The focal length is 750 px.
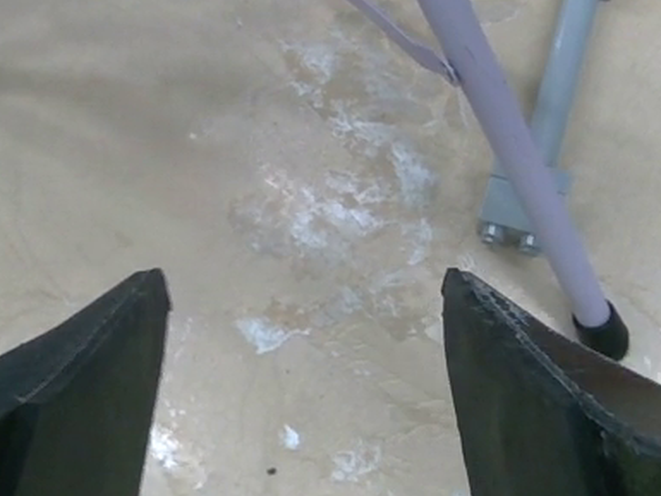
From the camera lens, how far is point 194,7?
381mm

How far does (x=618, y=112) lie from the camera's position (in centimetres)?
33.7

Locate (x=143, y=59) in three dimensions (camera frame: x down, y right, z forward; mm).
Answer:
(-99, -98, 381)

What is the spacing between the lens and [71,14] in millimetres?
393

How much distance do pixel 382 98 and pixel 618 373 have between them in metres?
0.276

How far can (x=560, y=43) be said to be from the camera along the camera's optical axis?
1.059 ft

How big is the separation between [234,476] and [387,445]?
70 millimetres

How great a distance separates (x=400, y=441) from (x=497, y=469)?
226 millimetres

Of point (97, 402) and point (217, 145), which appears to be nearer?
point (97, 402)

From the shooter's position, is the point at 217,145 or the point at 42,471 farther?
the point at 217,145

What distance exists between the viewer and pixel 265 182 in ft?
1.177

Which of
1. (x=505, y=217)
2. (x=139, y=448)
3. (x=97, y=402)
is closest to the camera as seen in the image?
(x=97, y=402)

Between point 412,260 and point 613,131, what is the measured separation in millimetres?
107

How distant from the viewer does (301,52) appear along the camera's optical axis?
14.47 inches

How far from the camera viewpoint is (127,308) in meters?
0.117

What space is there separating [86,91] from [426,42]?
178 mm

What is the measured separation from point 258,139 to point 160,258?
0.245ft

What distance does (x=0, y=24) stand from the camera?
399mm

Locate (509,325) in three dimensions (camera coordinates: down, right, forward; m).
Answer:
(0.011, 0.026, 0.111)

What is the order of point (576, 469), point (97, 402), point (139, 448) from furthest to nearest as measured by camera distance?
point (139, 448), point (97, 402), point (576, 469)

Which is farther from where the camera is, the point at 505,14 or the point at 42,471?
the point at 505,14

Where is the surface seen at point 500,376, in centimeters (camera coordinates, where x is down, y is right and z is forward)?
(1.8, 2.3, 10.5)

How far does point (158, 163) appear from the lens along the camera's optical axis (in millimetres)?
369
